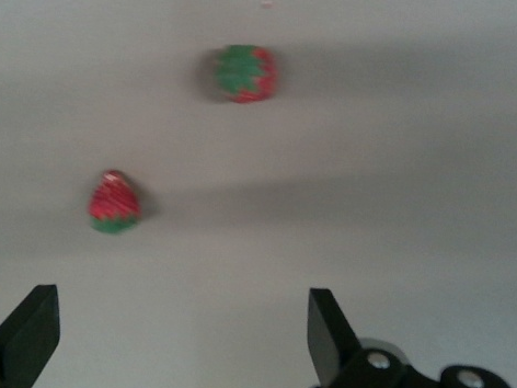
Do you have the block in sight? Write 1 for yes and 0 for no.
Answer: 0
So if I just push forward from here, do I pass within 5 centimetres of the strawberries at pixel (245, 73)? Write 1 for yes and 0 for no. Not visible? Then just say "n/a".
Answer: 0.
